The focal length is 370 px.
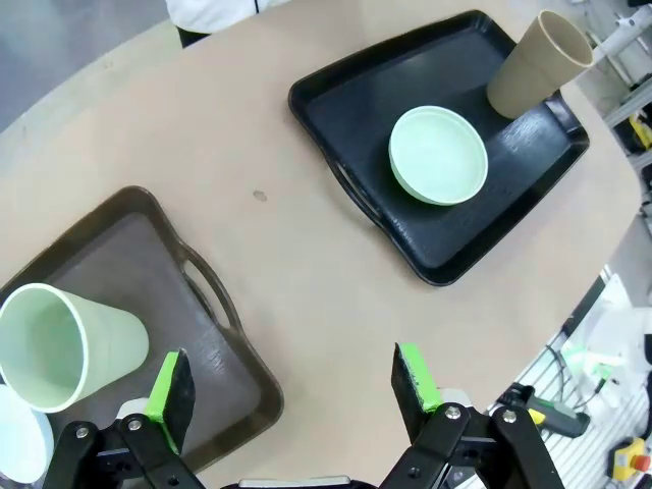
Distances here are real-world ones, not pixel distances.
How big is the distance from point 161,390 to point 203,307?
27.4cm

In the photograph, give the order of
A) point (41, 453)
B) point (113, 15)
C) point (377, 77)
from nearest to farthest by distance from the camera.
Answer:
point (41, 453) → point (377, 77) → point (113, 15)

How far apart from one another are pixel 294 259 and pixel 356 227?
8.3cm

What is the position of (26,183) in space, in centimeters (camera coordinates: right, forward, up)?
(-36.5, 34.2, 8.1)

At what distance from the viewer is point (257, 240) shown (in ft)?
1.314

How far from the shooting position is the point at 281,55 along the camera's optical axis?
0.459 meters

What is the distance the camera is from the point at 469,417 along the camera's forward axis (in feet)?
0.312

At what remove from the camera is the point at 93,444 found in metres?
0.078

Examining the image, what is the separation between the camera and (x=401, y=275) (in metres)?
0.434

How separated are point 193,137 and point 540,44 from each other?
1.498ft

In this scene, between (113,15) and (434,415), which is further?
(113,15)

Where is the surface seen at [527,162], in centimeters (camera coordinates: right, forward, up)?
(32.3, 52.0, 14.0)

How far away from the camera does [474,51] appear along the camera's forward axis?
55.4 cm

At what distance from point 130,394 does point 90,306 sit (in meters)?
0.154

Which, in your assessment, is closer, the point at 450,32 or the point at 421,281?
the point at 421,281

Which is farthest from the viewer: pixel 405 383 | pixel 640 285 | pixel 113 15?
pixel 640 285

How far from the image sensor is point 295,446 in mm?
363

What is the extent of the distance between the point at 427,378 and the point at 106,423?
0.364m

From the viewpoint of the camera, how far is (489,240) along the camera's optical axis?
44.9 centimetres

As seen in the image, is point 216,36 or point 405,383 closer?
point 405,383

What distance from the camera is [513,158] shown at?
20.37 inches

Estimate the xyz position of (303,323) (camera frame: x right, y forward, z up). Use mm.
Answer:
(-24, 394, -80)

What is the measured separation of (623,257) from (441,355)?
6.240 feet
